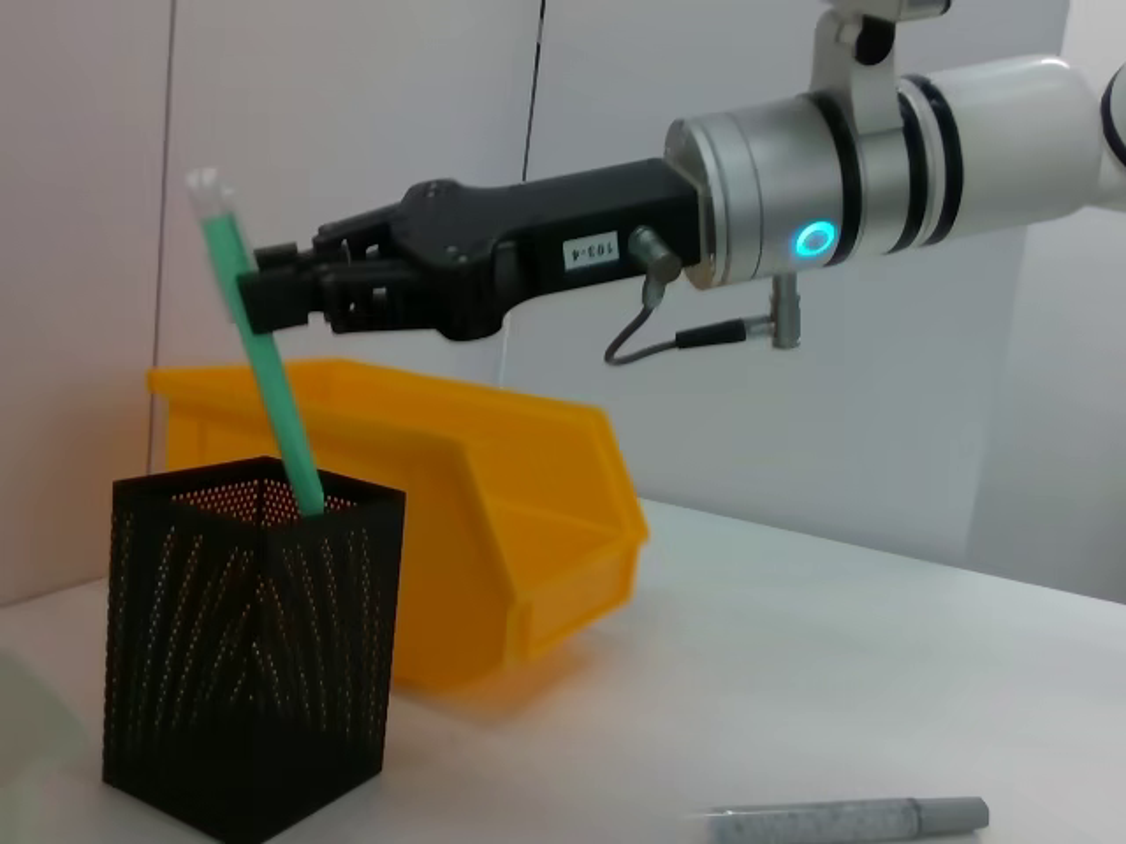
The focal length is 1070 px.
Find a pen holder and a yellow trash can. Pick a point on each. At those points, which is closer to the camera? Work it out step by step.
Pen holder: pixel (248, 654), depth ≈ 33.6 cm
Yellow trash can: pixel (525, 537), depth ≈ 56.7 cm
Depths: 33.6 < 56.7
Answer: pen holder
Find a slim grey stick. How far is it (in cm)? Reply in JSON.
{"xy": [952, 818], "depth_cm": 40.7}
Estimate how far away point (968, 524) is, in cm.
79.7
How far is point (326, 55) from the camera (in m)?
0.66
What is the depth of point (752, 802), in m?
0.42
